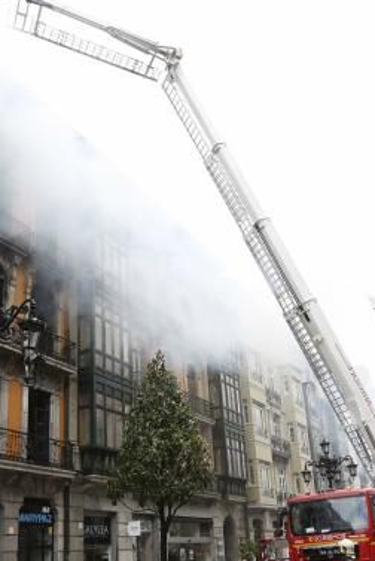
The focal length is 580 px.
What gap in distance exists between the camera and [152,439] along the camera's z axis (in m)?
13.6

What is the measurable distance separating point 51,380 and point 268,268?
28.6 feet

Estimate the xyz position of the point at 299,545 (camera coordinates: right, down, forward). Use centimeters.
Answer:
(238, 561, 1152)

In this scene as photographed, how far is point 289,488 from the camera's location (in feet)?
121

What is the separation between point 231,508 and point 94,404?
39.9 feet

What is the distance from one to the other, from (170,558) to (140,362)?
27.6 ft

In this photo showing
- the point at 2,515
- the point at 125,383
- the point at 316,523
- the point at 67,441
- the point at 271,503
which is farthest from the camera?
the point at 271,503

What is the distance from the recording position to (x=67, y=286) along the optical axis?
21.4m

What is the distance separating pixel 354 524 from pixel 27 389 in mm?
10861

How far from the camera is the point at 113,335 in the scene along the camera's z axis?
2259 centimetres

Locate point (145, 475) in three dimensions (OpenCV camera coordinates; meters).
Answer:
(-1.01, 4.60, 13.16)

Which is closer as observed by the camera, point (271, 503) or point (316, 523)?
point (316, 523)

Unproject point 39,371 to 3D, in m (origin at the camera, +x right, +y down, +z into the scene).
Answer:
(-4.78, 2.97, 18.62)

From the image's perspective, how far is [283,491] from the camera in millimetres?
35347

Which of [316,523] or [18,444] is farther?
[18,444]

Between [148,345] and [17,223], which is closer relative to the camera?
[17,223]

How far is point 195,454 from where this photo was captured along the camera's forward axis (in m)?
13.6

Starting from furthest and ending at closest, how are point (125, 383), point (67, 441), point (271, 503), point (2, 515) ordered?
point (271, 503) > point (125, 383) > point (67, 441) > point (2, 515)

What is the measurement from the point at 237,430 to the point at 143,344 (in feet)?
31.3

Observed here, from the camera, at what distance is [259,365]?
37.0 metres

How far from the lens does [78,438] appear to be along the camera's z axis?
19530 mm

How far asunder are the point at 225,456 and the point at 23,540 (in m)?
14.3

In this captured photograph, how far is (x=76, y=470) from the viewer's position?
60.5 ft
